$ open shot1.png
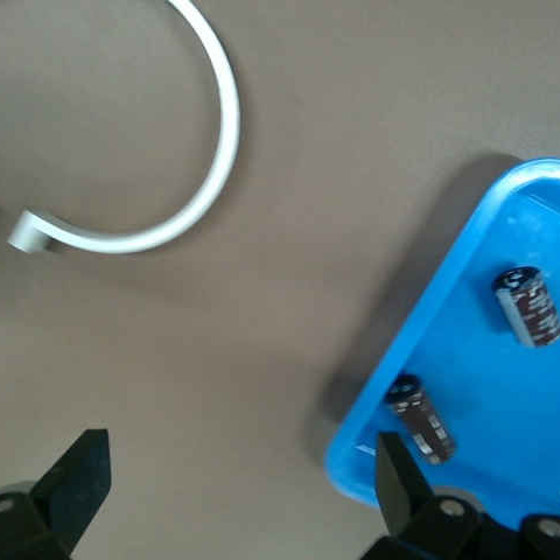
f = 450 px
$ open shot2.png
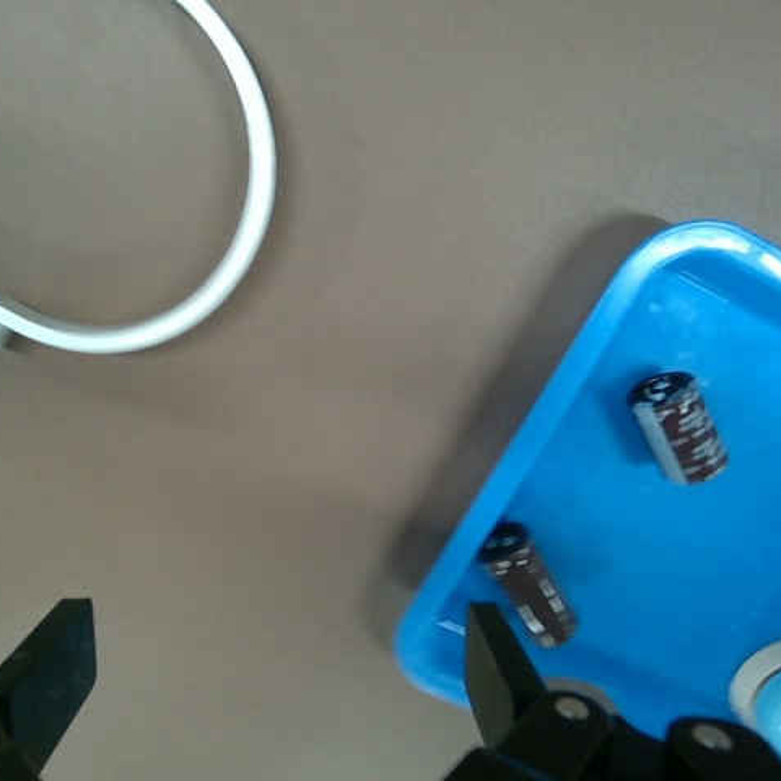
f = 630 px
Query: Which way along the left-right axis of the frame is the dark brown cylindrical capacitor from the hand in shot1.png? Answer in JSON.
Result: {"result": "right"}
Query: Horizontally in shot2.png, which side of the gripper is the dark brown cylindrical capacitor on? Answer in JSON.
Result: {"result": "right"}
